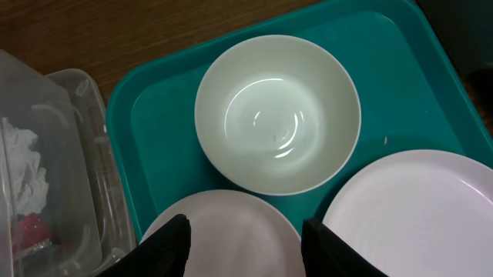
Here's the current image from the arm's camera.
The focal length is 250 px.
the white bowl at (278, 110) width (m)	0.119
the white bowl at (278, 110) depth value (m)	0.222
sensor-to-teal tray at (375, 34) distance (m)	0.242
